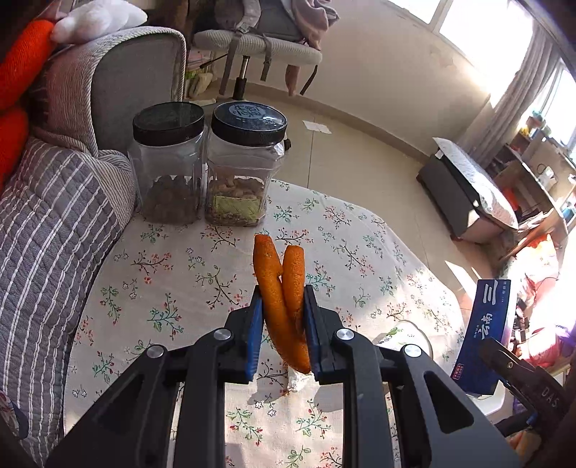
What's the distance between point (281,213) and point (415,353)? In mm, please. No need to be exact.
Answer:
329
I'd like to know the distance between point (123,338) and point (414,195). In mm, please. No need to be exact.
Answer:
1403
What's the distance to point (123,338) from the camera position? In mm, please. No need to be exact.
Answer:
191
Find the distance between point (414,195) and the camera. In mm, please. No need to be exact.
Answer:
1138
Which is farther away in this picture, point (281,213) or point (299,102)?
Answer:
point (299,102)
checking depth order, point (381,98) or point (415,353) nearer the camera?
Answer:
point (415,353)
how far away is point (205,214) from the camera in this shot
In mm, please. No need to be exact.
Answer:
326
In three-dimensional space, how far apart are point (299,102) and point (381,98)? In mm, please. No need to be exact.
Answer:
615
